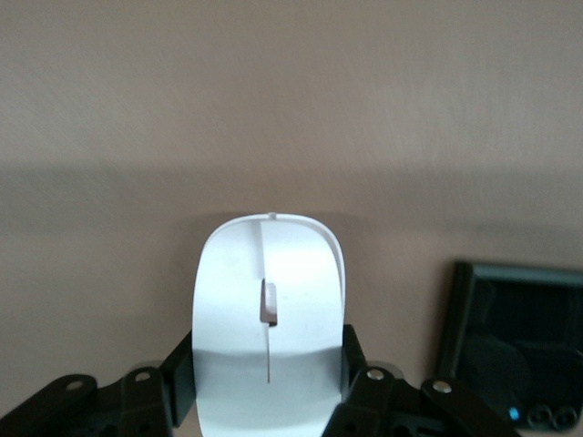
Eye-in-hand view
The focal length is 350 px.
Query: What's the range from the camera to the spot at [118, 292]? (Unit: centimetres) Format: JSON
Result: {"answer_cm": 16.3}
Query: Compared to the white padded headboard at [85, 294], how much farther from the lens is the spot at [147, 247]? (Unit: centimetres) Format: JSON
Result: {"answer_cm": null}
Query: Find a mouse. Give the pixel, then the depth in centimetres. Format: JSON
Result: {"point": [270, 328], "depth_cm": 13.3}
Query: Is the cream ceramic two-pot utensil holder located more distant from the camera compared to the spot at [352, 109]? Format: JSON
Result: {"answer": null}
